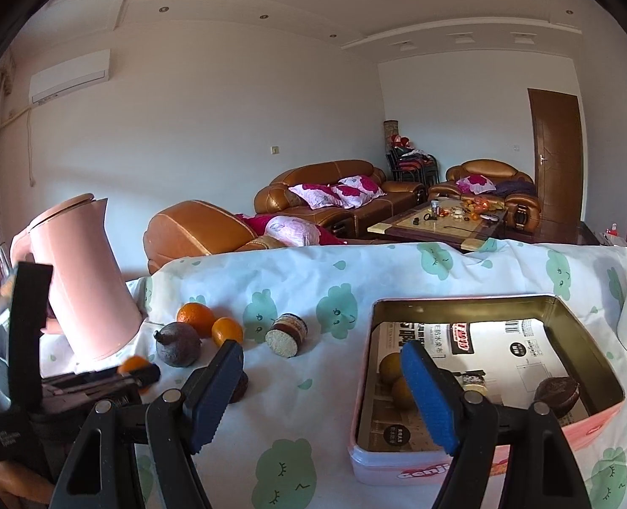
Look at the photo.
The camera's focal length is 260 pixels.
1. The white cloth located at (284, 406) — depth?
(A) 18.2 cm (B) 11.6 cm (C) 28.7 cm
(A)
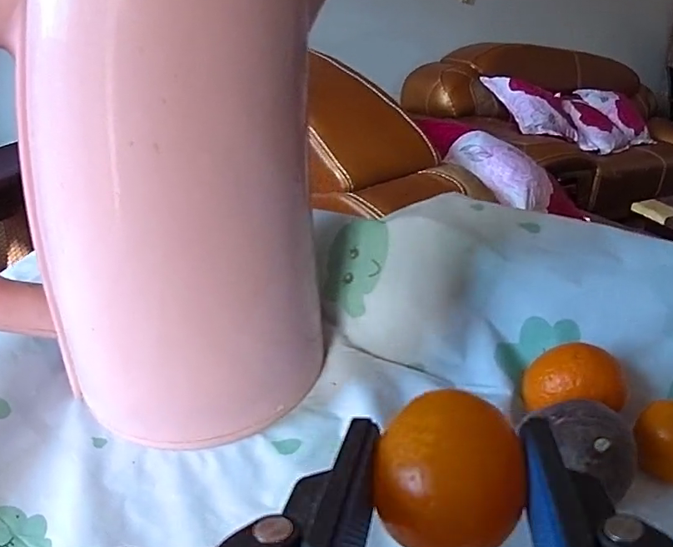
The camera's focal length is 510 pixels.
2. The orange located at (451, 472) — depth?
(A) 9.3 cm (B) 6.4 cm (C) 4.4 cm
(A)
